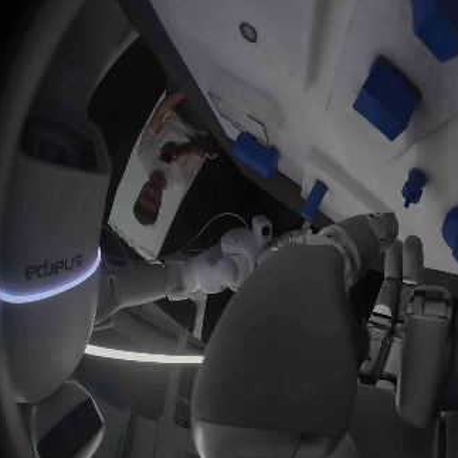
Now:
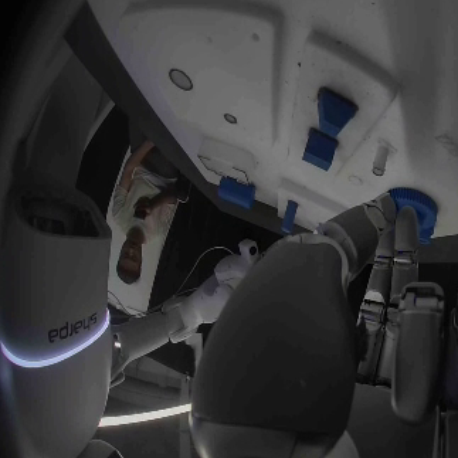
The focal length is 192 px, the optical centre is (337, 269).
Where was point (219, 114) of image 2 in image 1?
[233, 24]
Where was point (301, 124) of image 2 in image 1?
[362, 45]
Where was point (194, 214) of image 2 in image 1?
[220, 173]
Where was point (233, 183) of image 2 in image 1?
[252, 142]
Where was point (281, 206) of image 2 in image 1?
[306, 185]
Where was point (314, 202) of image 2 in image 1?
[349, 190]
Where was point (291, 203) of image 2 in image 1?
[319, 184]
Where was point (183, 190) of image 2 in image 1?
[212, 146]
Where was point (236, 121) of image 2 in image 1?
[256, 37]
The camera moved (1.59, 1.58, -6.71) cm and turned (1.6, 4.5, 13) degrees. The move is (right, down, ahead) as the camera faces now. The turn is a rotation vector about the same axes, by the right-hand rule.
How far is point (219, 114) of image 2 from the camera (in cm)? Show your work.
In image 1: (233, 24)
Lens distortion: too large to triangulate
Estimated depth ~ 13.0 cm
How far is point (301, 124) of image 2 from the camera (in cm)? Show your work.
In image 1: (362, 45)
Lens distortion: too large to triangulate
Estimated depth ~ 12.6 cm
